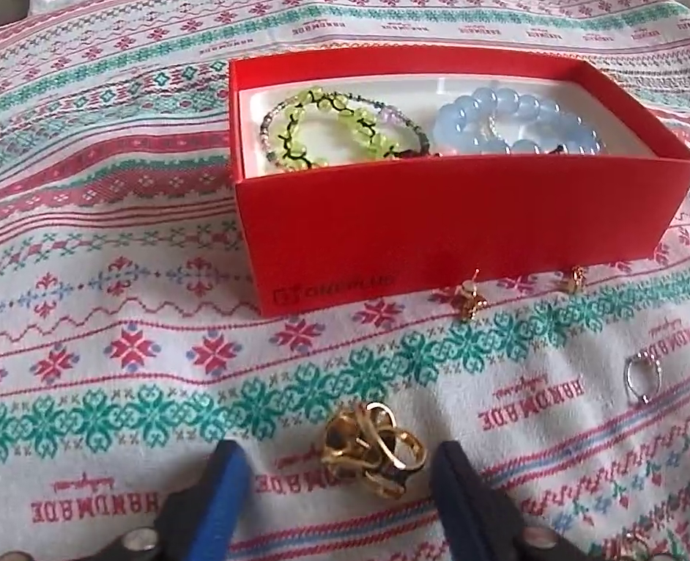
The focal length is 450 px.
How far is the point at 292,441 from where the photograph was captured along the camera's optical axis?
0.121 m

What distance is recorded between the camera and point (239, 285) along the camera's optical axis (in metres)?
0.162

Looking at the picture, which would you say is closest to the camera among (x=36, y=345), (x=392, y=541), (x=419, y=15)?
(x=392, y=541)

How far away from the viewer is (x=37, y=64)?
288mm

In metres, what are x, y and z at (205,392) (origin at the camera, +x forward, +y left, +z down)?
(0.129, 0.043, 0.033)

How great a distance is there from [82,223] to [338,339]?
122 millimetres

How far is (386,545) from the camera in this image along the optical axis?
10.1 cm

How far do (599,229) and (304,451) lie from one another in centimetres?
13.5

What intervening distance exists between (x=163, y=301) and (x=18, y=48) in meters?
0.363

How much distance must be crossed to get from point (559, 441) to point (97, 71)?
374 mm

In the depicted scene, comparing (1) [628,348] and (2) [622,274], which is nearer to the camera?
(1) [628,348]

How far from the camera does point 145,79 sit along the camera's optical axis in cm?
24.0

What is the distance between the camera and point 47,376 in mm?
115

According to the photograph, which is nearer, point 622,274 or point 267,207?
point 267,207

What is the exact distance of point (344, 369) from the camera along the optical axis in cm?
13.6

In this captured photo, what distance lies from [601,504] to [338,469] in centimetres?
8.0

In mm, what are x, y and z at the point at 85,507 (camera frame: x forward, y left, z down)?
(94, 69, 58)

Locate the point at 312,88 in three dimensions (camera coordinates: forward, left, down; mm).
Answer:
(177, 13, -81)

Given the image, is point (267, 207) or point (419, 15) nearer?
point (267, 207)

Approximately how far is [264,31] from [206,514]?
333 mm

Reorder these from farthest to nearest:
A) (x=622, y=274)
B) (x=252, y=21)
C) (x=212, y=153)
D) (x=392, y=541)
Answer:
1. (x=252, y=21)
2. (x=212, y=153)
3. (x=622, y=274)
4. (x=392, y=541)

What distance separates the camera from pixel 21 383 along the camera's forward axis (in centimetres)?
11.2

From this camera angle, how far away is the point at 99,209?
0.180 meters
